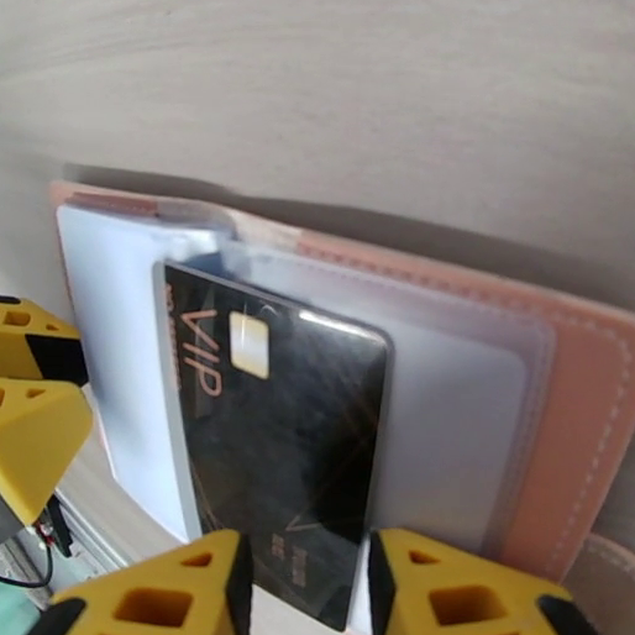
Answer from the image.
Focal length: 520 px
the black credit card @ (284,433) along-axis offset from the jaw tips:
13 mm
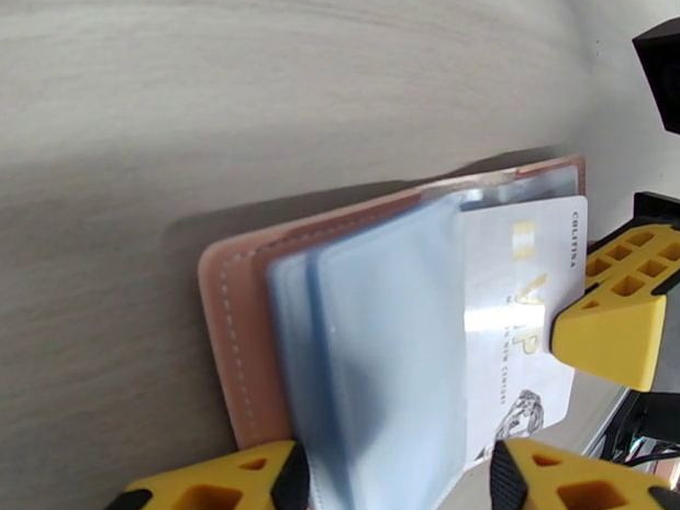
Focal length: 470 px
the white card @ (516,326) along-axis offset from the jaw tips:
48 mm
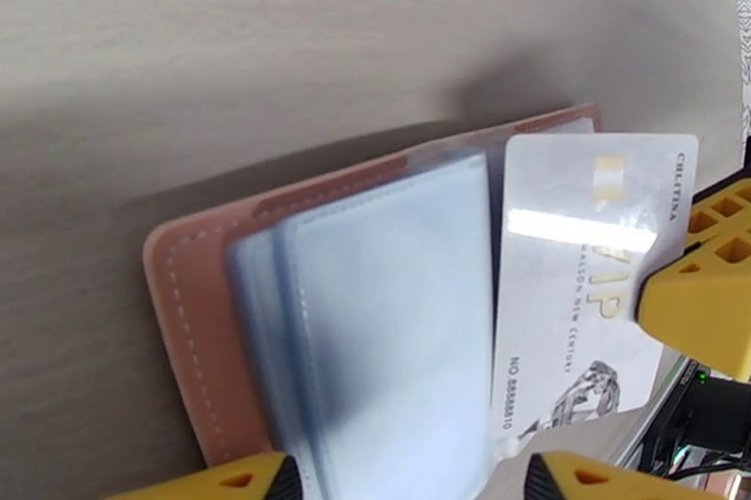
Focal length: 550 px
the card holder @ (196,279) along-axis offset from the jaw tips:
10 mm
